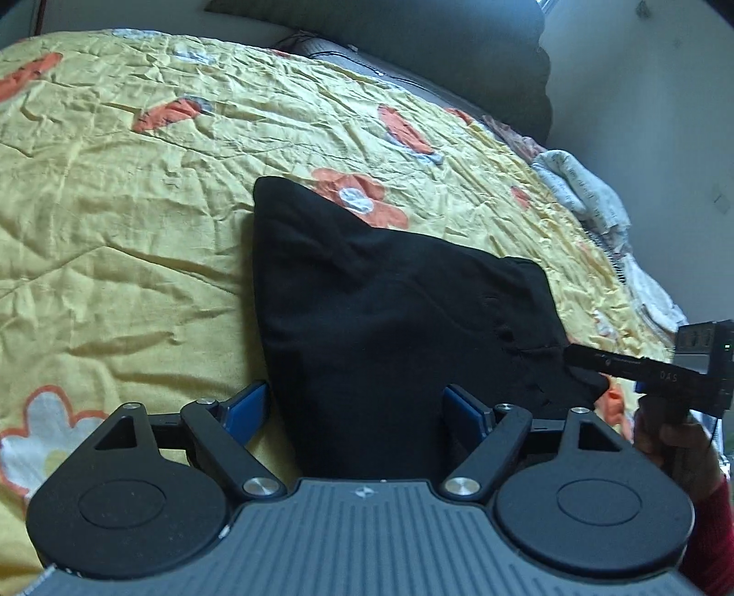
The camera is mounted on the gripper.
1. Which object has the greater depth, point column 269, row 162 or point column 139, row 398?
point column 269, row 162
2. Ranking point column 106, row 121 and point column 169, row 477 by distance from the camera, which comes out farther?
point column 106, row 121
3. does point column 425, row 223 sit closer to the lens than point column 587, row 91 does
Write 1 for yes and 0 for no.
1
